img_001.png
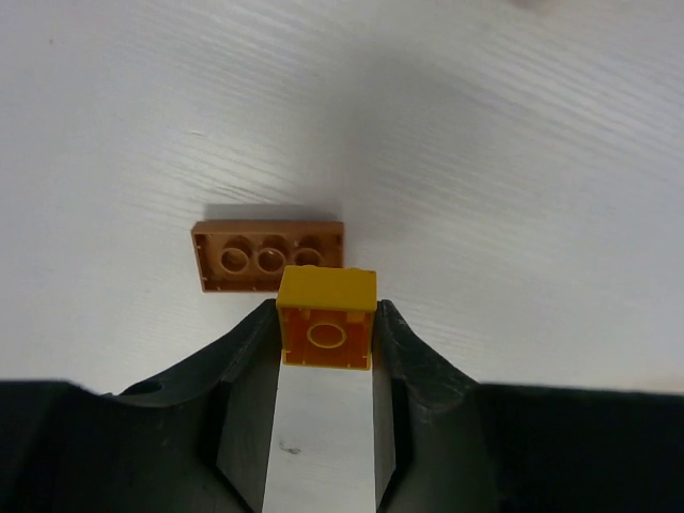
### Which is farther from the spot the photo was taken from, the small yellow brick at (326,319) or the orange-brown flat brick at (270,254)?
the orange-brown flat brick

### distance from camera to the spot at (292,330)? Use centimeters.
14.0cm

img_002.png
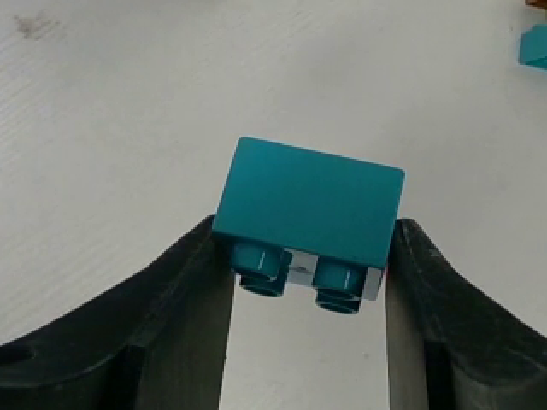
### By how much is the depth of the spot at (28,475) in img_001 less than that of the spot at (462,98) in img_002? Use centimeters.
35.2cm

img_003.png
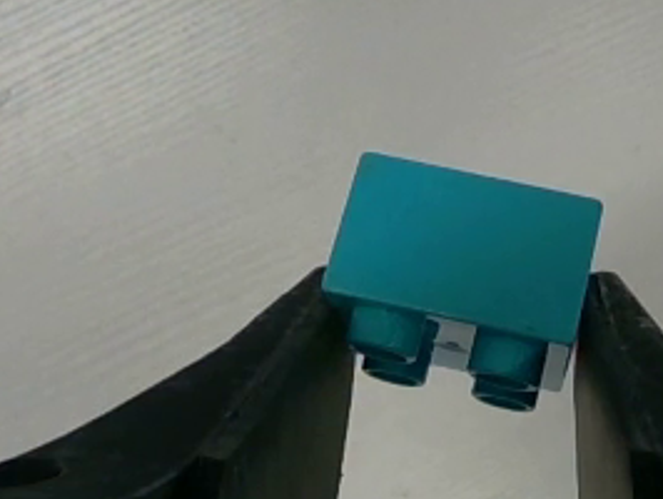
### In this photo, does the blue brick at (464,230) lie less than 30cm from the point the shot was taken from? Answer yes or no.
yes

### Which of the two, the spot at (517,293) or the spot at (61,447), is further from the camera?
the spot at (517,293)

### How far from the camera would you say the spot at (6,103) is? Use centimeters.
34.3cm

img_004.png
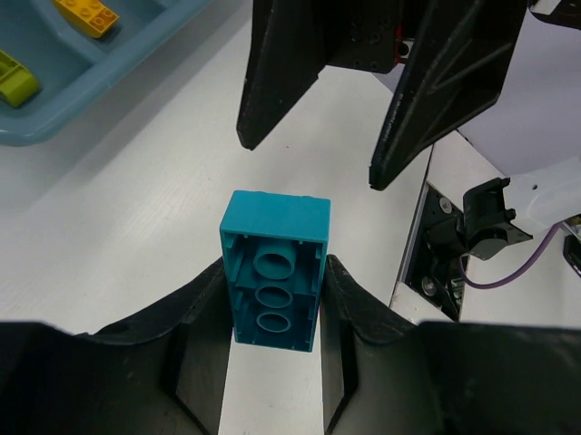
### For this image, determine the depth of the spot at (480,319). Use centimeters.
56.1cm

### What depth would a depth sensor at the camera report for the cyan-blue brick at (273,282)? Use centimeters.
11.7cm

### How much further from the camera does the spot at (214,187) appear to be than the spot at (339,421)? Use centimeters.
32.8cm

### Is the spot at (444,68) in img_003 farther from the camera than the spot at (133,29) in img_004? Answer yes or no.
no

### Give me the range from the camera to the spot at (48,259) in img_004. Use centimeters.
30.4cm

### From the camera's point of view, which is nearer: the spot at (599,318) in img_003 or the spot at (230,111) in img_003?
the spot at (599,318) in img_003

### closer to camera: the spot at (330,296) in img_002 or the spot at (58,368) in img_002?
the spot at (58,368) in img_002

